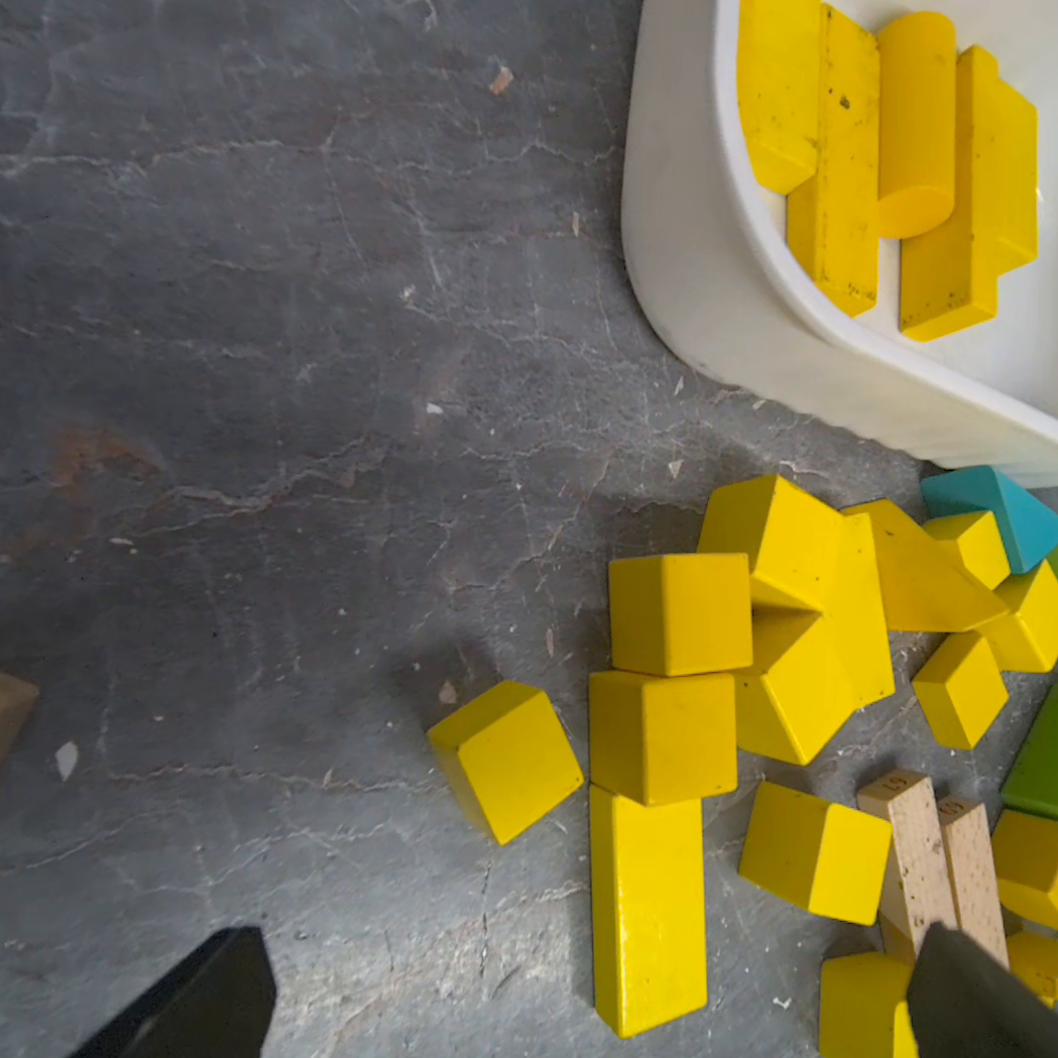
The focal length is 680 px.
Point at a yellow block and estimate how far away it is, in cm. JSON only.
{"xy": [645, 842], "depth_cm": 18.4}
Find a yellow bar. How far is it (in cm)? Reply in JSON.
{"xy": [833, 204], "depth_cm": 22.2}
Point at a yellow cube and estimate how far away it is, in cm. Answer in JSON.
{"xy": [813, 846], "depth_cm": 19.8}
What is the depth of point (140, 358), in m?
0.14
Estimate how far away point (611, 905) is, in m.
0.18
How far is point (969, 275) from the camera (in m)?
0.24
